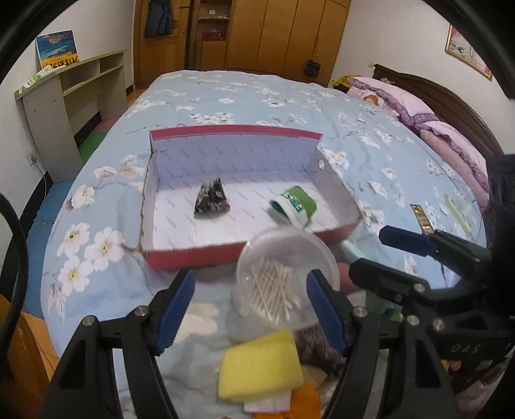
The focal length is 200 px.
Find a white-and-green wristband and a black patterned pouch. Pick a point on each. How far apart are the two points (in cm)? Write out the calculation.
White-and-green wristband: pixel (294, 206), depth ~ 26.1 cm
Black patterned pouch: pixel (211, 197), depth ~ 24.8 cm
Offset in the image plane ~ 11.1 cm
Depth offset = 26.1 - 24.8 = 1.3 cm
Straight-line distance = sqrt(offset in the image plane**2 + depth offset**2) = sqrt(11.1**2 + 1.3**2) = 11.2 cm
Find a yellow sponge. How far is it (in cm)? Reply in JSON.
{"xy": [261, 367], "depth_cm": 12.2}
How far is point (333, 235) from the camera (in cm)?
24.1
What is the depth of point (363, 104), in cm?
97.3
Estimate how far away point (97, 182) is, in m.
0.278
